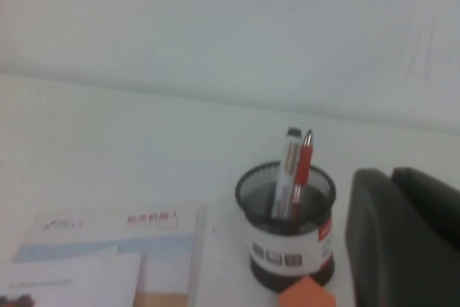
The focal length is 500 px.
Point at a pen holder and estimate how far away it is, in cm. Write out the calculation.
Location: (290, 249)
Edges: (247, 231), (331, 218)
Size in pixels = √((331 − 247)² + (231 − 218)²) = 85 px
Real size ≈ 7.6 cm
Depth = focal length × real size / size in pixels = 500 × 7.6 / 85 = 44.7 cm
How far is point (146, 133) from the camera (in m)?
0.842
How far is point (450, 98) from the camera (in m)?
0.676
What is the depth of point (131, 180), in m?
0.724
